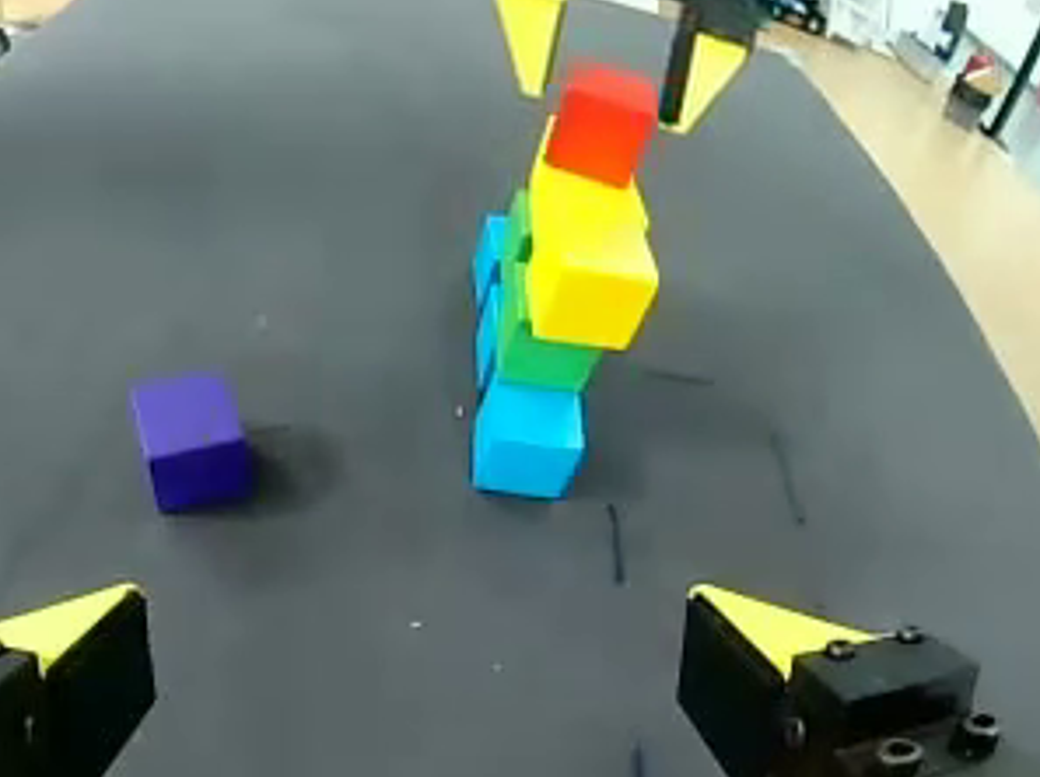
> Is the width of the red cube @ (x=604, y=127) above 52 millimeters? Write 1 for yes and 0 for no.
0
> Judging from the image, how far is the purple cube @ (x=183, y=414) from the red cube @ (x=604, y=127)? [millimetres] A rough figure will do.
158 millimeters
